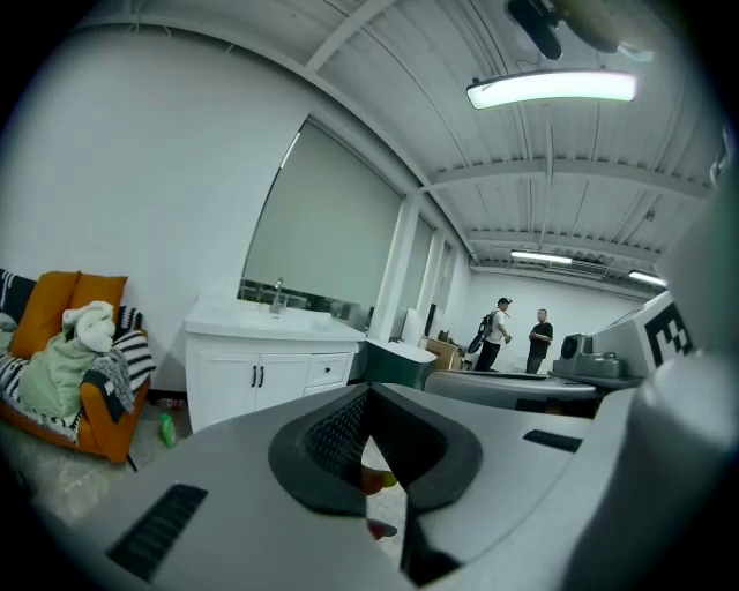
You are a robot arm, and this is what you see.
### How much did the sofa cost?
Can't tell from the photo

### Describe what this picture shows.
A wide-angle view past a grey gripper shows a white room with a sofa covered in blankets, a sink vanity below a mirror, and two people standing in the background.

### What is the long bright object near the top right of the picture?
A ceiling light

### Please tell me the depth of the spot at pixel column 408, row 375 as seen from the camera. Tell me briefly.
About 147 centimeters from the camera.

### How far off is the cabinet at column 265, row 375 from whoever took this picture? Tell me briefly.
79 centimeters from the camera.

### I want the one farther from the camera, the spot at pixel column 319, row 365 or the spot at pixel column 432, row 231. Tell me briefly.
The spot at pixel column 432, row 231, by depth.

